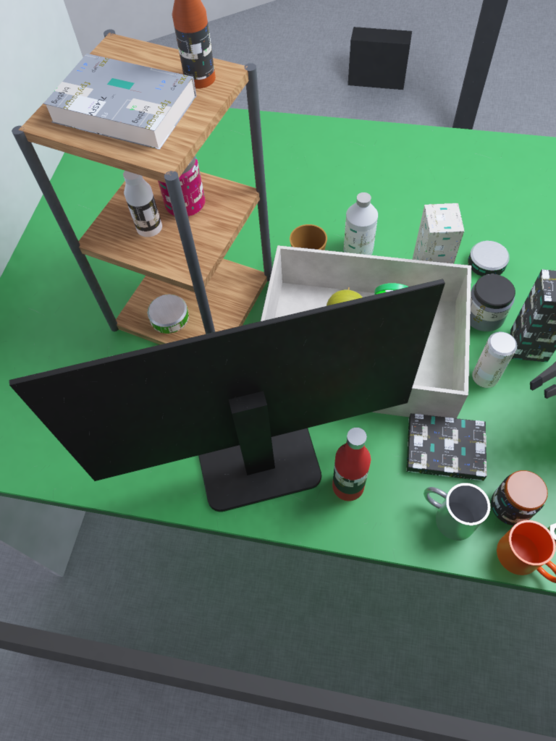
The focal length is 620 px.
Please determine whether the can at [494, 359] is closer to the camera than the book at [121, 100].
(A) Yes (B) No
B
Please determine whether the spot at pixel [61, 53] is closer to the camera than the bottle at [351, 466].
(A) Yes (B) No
B
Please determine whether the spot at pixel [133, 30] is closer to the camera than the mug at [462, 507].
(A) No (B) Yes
A
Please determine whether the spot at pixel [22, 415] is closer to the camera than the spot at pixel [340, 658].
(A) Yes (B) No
A
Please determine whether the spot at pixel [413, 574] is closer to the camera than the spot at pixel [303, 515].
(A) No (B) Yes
A
